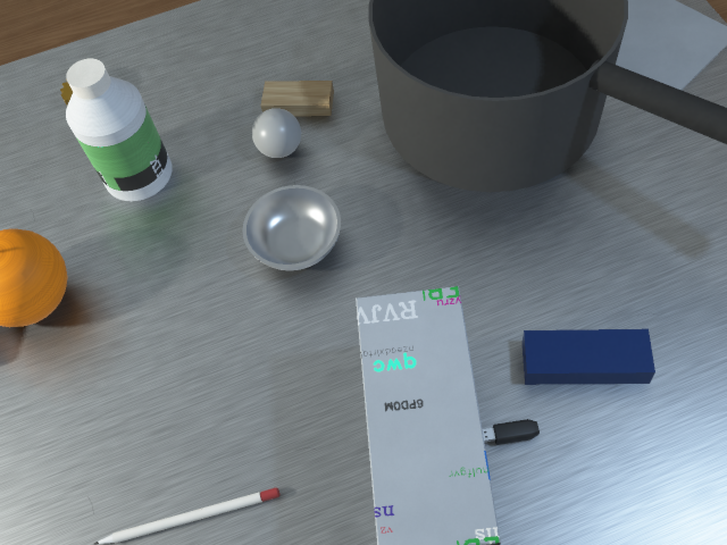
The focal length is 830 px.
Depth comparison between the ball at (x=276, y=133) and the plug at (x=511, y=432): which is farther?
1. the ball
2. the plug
1. the ball
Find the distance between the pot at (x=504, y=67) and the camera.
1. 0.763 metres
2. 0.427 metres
1. 0.763 metres
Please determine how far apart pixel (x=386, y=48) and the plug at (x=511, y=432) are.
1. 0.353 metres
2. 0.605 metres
1. 0.353 metres
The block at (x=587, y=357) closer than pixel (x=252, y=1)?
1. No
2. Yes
2. Yes
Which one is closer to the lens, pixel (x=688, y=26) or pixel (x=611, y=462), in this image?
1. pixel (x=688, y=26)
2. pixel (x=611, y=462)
2. pixel (x=611, y=462)
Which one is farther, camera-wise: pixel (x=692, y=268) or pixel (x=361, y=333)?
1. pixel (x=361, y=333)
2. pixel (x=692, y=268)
2. pixel (x=692, y=268)
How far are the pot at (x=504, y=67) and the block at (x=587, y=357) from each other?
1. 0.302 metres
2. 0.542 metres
1. 0.302 metres
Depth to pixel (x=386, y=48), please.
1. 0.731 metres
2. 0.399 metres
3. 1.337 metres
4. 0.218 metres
1. 0.731 metres
